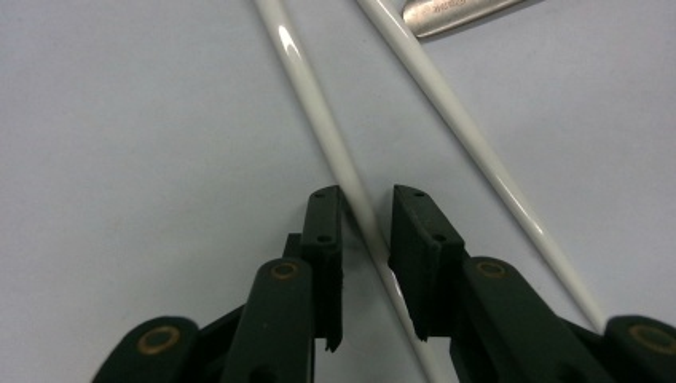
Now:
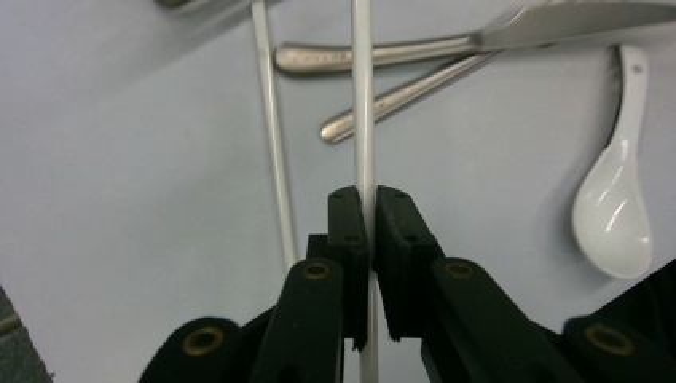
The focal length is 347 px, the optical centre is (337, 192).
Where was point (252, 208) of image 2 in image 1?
[261, 137]
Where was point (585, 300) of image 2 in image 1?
out of view
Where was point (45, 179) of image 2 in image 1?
out of view
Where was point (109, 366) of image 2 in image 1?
[16, 357]
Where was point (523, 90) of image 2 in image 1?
out of view
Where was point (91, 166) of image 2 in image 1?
out of view
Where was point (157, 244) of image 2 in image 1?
[93, 179]
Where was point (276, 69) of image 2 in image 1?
out of view
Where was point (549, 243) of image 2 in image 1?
out of view
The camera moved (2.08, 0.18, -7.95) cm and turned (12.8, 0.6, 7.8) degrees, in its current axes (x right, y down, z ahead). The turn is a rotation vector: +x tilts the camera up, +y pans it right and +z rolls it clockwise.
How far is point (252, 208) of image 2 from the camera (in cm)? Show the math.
In image 1: (261, 137)
Lens distortion: small
Corrected for the turn = (261, 137) rotated by (-12.8, -0.6, -7.8) degrees = (256, 226)
Shift in y = 226 - 208 = 18 px
Pixels from centre = 226 - 192 = 34 px
Depth = (focal length × move down - pixels from centre × move ahead) / shift = (347 × 0.18 - 34 × (-7.95)) / 18 = (62.46 - (-270.3)) / 18 = 332.76 / 18 = 18.5 cm
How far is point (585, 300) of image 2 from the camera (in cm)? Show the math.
In image 1: out of view, so can't triangulate
Depth by eye ≈ 18.9 cm
